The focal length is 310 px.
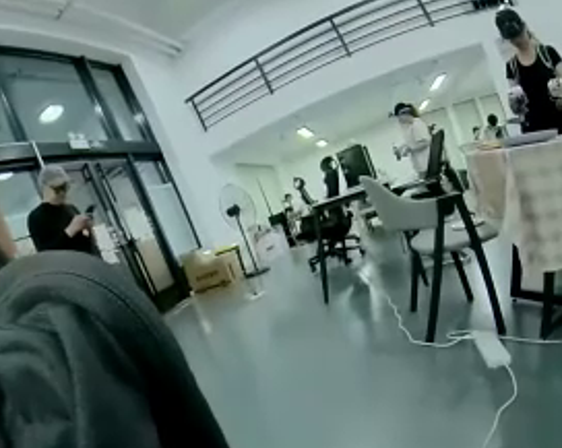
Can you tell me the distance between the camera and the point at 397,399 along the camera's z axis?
3.696ft

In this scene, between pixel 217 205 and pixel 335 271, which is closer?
pixel 335 271

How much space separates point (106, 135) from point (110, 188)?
99.2 centimetres

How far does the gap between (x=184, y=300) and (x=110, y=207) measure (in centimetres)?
178.3

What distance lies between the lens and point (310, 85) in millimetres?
5336

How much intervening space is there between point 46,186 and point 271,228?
397.1cm

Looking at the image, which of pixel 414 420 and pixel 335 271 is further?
pixel 335 271

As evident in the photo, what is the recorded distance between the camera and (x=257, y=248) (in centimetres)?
506.4

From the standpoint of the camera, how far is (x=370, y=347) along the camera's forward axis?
1.619 metres

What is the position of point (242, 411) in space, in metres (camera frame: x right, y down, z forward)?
(-0.133, 0.858, 1.288)

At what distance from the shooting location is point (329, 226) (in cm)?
343.4

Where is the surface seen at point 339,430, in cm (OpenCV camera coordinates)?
(26.6, 72.1, 102.6)

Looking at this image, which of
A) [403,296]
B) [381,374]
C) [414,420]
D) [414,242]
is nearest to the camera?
[414,420]

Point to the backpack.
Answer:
(36, 413)

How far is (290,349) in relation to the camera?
1.856m

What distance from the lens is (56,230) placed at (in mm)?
1715

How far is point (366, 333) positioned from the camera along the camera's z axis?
1807 millimetres

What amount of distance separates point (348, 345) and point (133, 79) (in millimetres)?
5346
